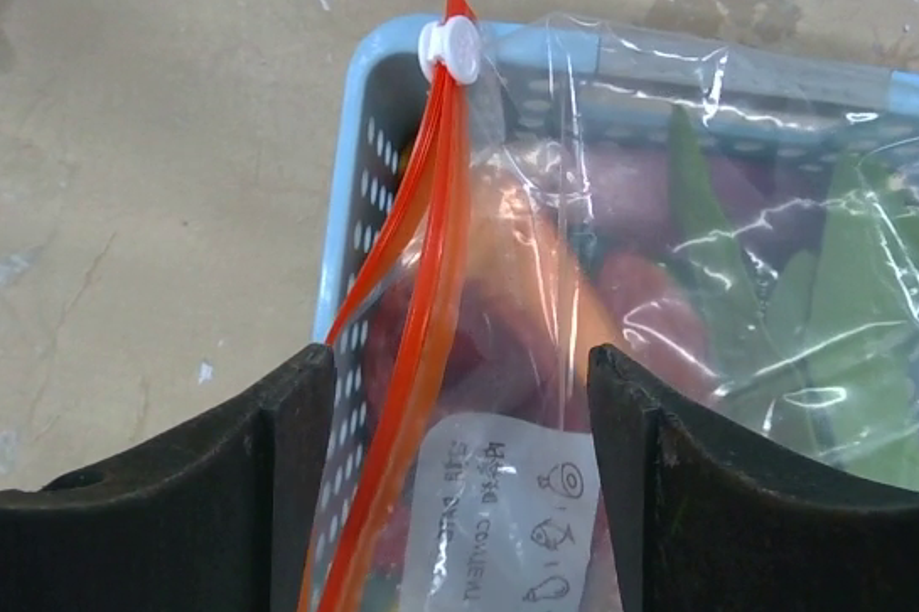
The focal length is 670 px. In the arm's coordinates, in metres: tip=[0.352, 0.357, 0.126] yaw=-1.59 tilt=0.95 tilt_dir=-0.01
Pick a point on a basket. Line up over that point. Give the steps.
Basket: pixel (918, 107)
Going straight down, the gripper lands at: (463, 353)
Error right in the image: about 0.123 m
Error up in the image: about 0.066 m
Image right, in the arm's axes = (cos(yaw), sin(yaw)) = (cos(-1.59), sin(-1.59)) = (-0.019, -1.000)
Image up, in the arm's axes = (-sin(yaw), cos(yaw)) = (1.000, -0.019)
Move = error right * image right + error up * image up = 0.123 * (-0.019, -1.000) + 0.066 * (1.000, -0.019) = (0.064, -0.124) m
Goal = tip + move = (0.352, 0.357) + (0.064, -0.124) = (0.416, 0.233) m
Length of the move = sqrt(0.064^2 + (-0.124)^2) = 0.140 m
Lined up to begin with (within 0.02 m)? 0.140 >= 0.02, so no
